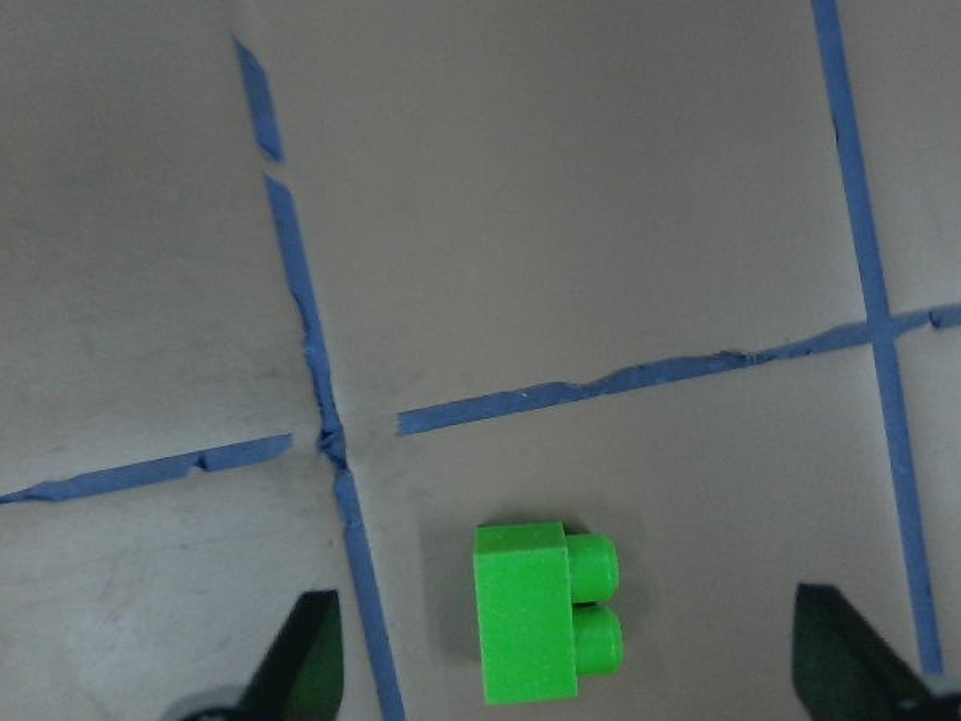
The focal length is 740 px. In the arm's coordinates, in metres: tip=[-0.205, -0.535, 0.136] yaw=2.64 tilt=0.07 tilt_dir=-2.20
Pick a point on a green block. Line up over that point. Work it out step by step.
Green block: at (542, 577)
Going straight down, the gripper lands at: (535, 465)
Gap right in the picture ≈ 0.001 m
Gap up in the picture ≈ -0.038 m
Picture right, in the arm's axes = (cos(yaw), sin(yaw)) = (cos(2.64), sin(2.64)) = (-0.877, 0.481)
Picture up, in the arm's axes = (-sin(yaw), cos(yaw)) = (-0.481, -0.877)
Move = gap right × picture right + gap up × picture up = 0.001 × (-0.877, 0.481) + (-0.038) × (-0.481, -0.877) = (0.017, 0.034) m
New position = tip + move = (-0.205, -0.535) + (0.017, 0.034) = (-0.188, -0.501) m
Distance to move = √(0.017² + 0.034²) = 0.038 m
Lined up already (within 0.02 m)? 0.038 ≥ 0.02, so no
